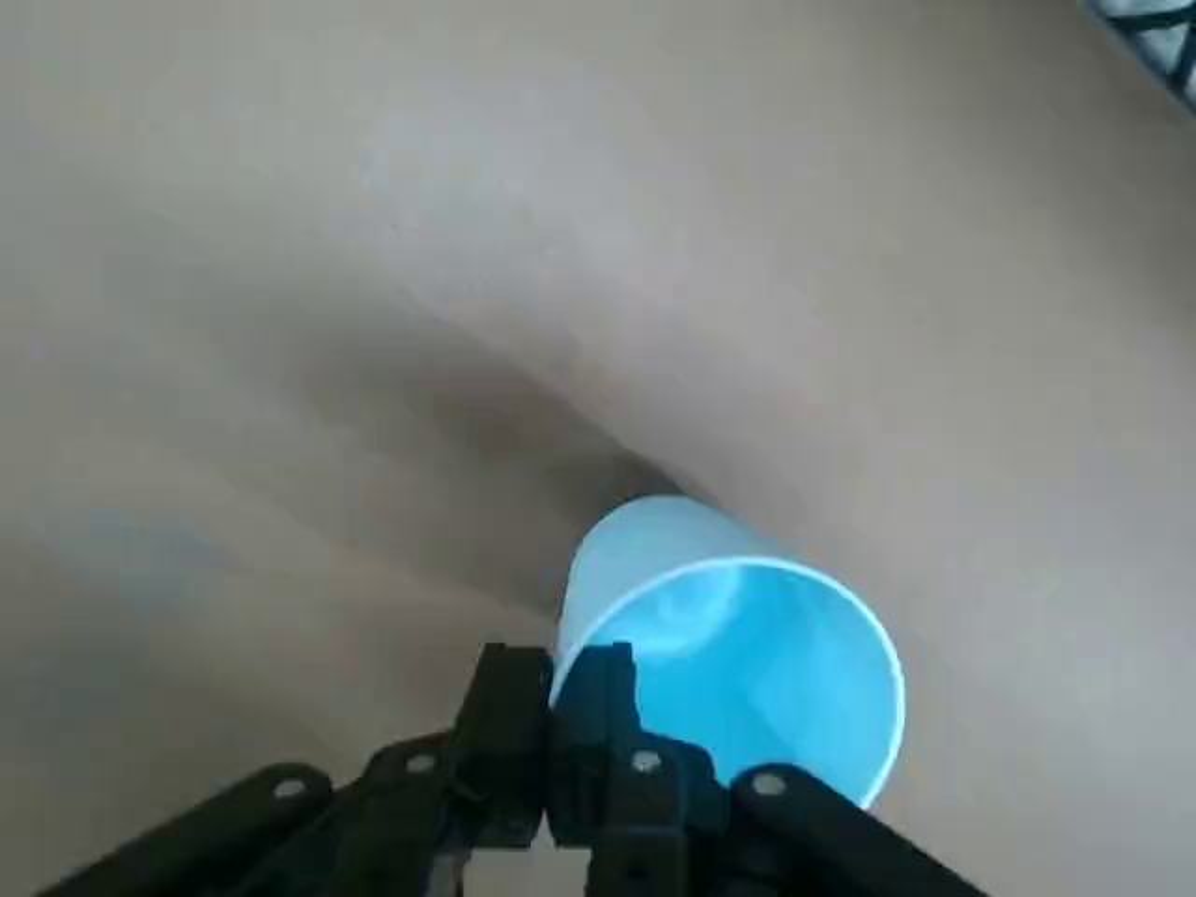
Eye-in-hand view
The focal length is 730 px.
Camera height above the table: 22 centimetres
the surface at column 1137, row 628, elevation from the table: 0 centimetres
